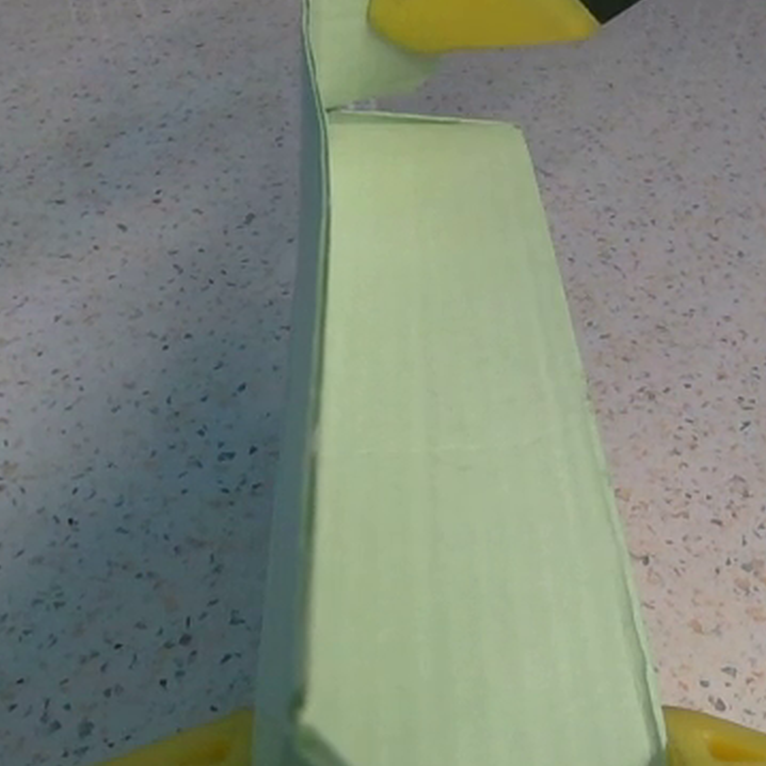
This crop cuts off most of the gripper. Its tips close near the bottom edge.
Prompt: pointing line of jaws within 0.05 meters of the box at [442, 476]
Reply YES or NO.
Response: YES

Prompt: how far forward must the claw go to be level with the box at [442, 476]
I need it in meters.
Response: Still 0.019 meters.

